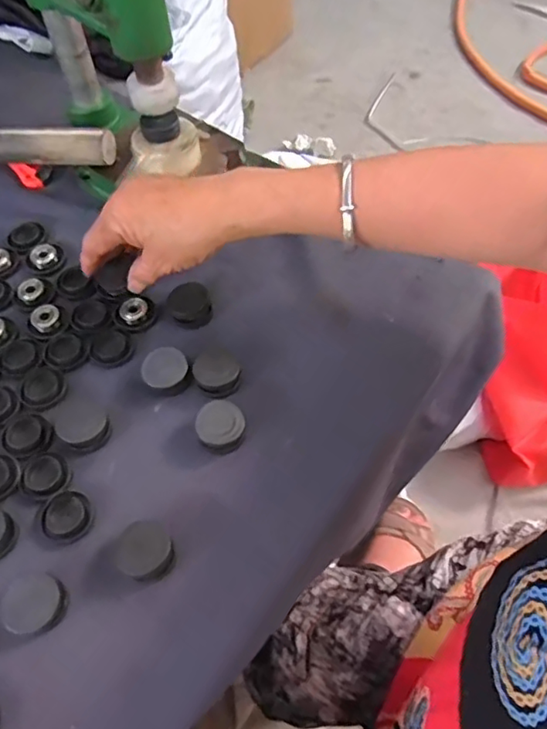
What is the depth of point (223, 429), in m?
0.381
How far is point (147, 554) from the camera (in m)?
0.335
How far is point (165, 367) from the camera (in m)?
0.406
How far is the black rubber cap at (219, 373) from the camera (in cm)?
41.2
